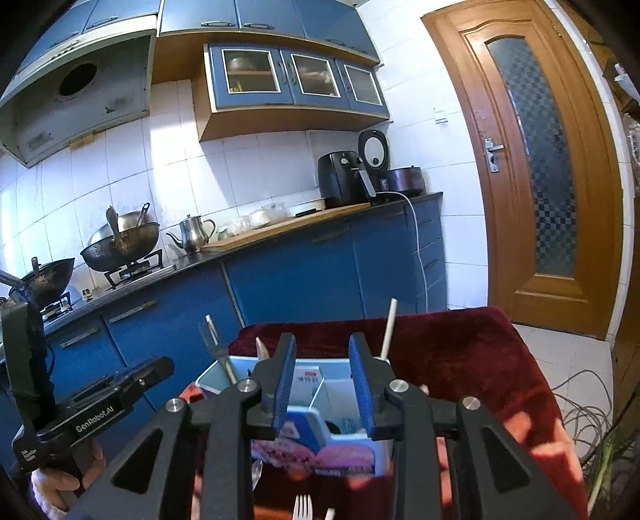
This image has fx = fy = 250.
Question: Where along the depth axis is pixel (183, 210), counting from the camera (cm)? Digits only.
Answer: 96.2

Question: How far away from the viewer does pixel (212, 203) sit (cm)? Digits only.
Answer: 104.0

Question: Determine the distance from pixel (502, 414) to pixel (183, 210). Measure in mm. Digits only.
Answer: 1227

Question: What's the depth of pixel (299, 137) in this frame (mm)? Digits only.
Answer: 1258

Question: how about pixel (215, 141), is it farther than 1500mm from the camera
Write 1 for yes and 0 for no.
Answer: 0

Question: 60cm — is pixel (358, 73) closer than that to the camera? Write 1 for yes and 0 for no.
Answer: 0

